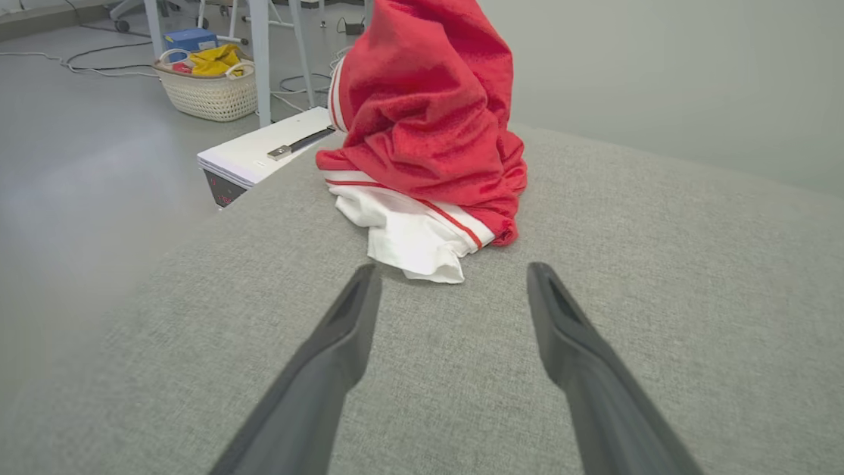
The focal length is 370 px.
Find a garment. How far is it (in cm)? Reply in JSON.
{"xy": [428, 120], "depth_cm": 22.2}
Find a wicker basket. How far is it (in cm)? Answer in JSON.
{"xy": [209, 93], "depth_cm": 110.7}
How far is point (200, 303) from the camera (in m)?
0.221
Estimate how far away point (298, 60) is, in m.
1.699
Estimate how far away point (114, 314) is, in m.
0.219
